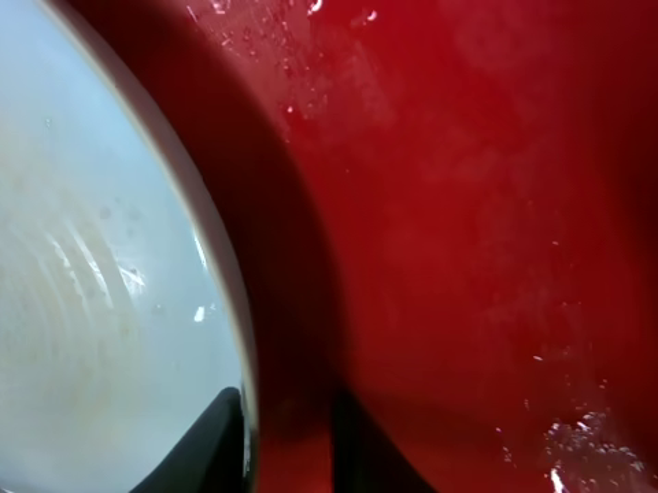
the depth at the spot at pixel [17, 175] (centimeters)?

8.8

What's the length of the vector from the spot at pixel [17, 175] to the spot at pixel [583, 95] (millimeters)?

104

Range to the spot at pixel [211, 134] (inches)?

3.1

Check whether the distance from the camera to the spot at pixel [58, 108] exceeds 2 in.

Yes

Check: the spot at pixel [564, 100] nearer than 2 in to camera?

No

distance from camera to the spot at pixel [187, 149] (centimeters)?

8.0

